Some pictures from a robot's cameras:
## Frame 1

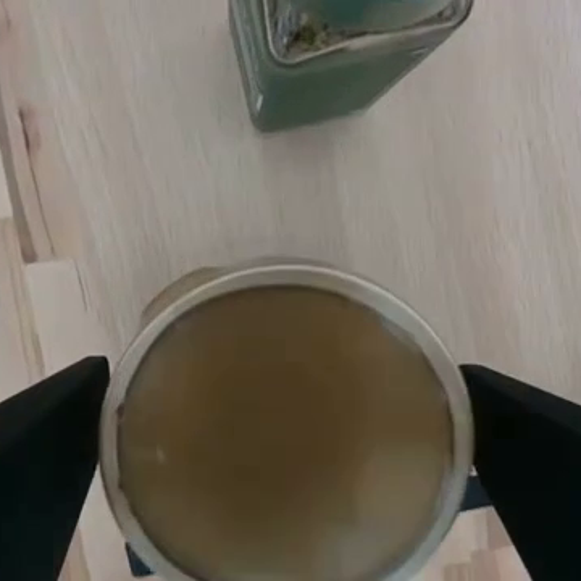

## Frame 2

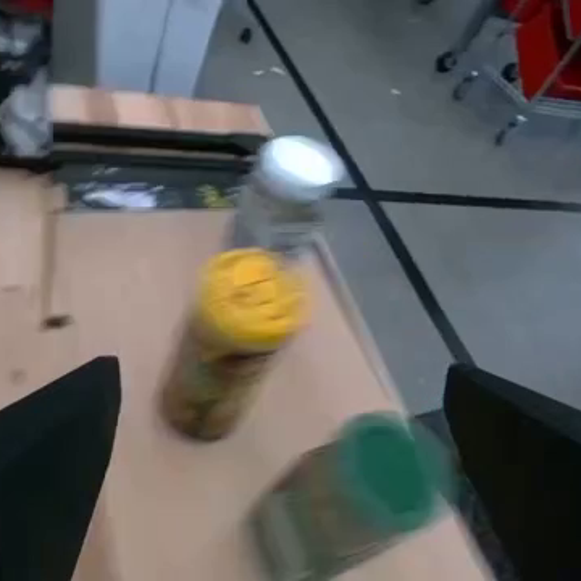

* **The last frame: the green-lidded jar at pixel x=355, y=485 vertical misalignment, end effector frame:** 7.2 cm down
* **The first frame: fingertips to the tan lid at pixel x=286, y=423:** 2.5 cm
